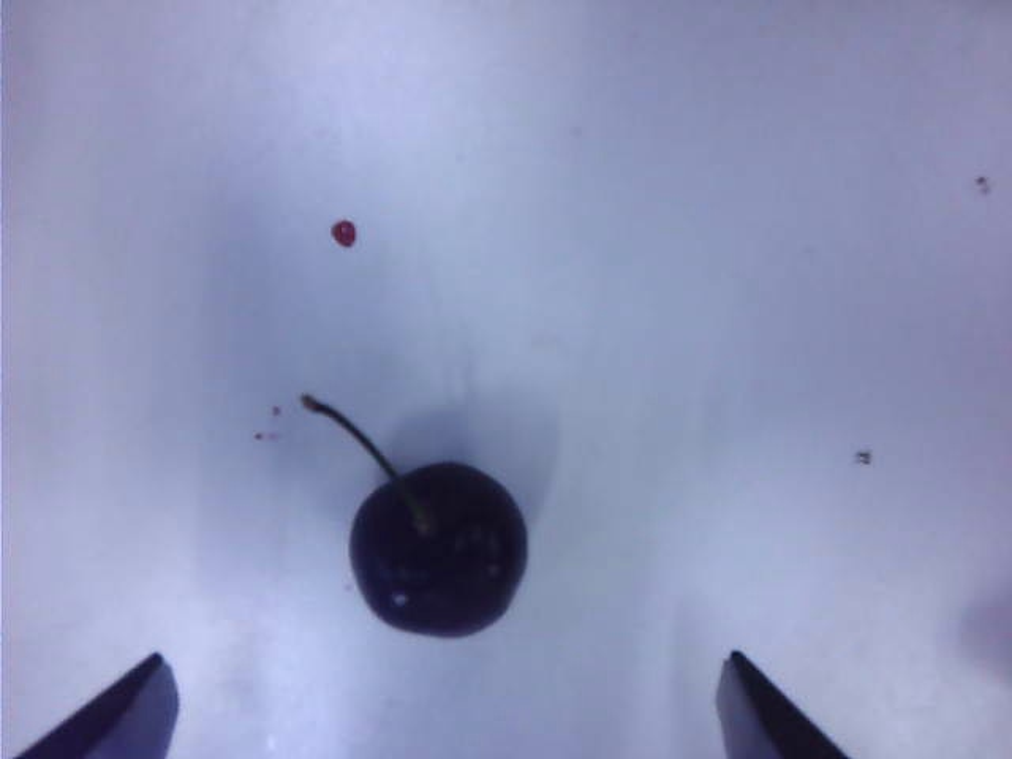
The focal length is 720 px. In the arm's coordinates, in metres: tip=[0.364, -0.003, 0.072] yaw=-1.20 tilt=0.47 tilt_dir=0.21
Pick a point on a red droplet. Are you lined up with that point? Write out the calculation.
Red droplet: pixel (342, 233)
Where the gripper would land: (451, 592)
Error right in the picture ≈ -0.020 m
Error up in the picture ≈ 0.059 m
Picture right, in the arm's axes = (cos(yaw), sin(yaw)) = (cos(-1.20), sin(-1.20)) = (0.362, -0.932)
Picture up, in the arm's axes = (-sin(yaw), cos(yaw)) = (0.932, 0.362)
Move = error right × picture right + error up × picture up = -0.020 × (0.362, -0.932) + 0.059 × (0.932, 0.362) = (0.048, 0.040) m
Target = tip + move = (0.364, -0.003) + (0.048, 0.040) = (0.412, 0.037) m
Distance to move = √(0.048² + 0.040²) = 0.062 m
Lined up (within 0.02 m)? 0.062 ≥ 0.02, so no
